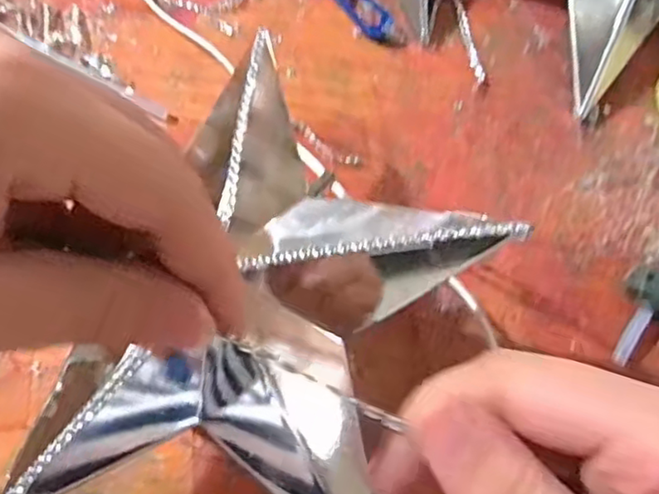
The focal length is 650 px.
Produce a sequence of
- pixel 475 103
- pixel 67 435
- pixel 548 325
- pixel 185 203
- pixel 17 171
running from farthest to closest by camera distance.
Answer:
pixel 475 103
pixel 548 325
pixel 67 435
pixel 185 203
pixel 17 171

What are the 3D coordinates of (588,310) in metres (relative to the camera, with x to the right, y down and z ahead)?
(0.146, 0.034, 0.391)

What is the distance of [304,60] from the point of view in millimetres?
422

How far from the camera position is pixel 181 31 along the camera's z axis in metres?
0.421

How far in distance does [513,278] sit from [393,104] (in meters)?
0.132

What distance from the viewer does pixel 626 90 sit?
44.4 centimetres

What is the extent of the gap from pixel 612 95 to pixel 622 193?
7.0cm

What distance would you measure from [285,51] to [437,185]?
0.134 meters

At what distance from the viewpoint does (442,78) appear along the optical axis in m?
0.431

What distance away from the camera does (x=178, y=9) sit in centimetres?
42.5

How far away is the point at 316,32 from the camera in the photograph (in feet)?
1.417

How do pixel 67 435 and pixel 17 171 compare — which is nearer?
pixel 17 171

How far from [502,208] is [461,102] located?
0.076 metres

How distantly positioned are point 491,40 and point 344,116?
121 millimetres

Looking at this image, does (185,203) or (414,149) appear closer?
(185,203)

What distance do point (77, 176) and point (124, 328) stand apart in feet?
0.128

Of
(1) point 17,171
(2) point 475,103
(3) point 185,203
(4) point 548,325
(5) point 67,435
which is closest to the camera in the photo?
(1) point 17,171

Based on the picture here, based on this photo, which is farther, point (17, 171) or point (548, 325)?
point (548, 325)

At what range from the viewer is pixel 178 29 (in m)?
0.422

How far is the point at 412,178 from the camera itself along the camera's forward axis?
0.405 metres

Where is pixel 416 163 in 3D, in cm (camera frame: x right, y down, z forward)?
(5.2, -5.4, 40.9)

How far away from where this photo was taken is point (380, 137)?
0.412 metres

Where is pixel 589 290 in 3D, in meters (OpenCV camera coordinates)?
(0.148, 0.023, 0.395)
